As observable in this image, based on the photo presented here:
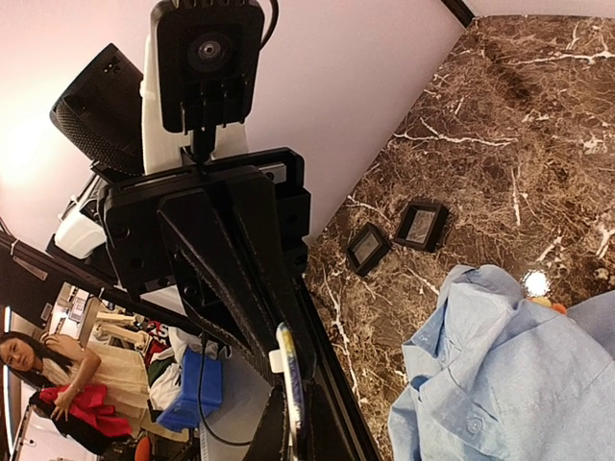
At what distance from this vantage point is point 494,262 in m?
0.347

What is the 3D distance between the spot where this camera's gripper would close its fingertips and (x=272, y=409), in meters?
0.020

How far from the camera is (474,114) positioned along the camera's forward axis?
0.467 m

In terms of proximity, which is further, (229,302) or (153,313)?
(153,313)

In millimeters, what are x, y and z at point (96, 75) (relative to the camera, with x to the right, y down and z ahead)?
(-111, -85, 143)

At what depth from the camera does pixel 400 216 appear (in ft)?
1.726

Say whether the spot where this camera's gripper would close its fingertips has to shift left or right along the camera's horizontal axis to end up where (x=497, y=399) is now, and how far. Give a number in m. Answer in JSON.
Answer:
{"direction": "right", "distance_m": 0.138}

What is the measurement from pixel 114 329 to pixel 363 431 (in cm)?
120.9

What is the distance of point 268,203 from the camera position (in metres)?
0.129

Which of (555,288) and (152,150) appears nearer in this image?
(152,150)

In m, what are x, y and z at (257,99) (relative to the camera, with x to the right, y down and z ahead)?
(-0.079, -0.250, 0.588)

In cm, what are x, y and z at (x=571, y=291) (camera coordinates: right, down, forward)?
(27.7, 6.1, 25.2)

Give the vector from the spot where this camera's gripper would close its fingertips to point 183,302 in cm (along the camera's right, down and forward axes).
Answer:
(-5.6, -1.8, 5.6)

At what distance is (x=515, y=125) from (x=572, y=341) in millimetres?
343

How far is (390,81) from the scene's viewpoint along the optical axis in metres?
0.616

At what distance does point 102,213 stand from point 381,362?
1.327 feet

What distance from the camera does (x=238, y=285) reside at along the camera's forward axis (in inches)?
4.18

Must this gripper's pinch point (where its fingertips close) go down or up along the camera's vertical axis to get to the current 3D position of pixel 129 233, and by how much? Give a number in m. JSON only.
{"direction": "up", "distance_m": 0.051}

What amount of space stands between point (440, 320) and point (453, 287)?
0.046 metres

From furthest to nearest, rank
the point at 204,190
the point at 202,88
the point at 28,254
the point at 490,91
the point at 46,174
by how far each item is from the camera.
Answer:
the point at 28,254 > the point at 46,174 > the point at 490,91 > the point at 204,190 > the point at 202,88

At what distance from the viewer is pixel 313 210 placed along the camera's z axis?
722 mm

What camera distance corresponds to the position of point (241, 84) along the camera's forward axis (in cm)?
10.4

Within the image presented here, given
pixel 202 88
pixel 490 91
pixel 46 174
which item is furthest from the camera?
pixel 46 174

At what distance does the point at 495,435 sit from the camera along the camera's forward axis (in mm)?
186

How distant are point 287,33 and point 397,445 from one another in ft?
2.171

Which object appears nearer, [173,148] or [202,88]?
[202,88]

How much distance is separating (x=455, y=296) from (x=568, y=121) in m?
0.300
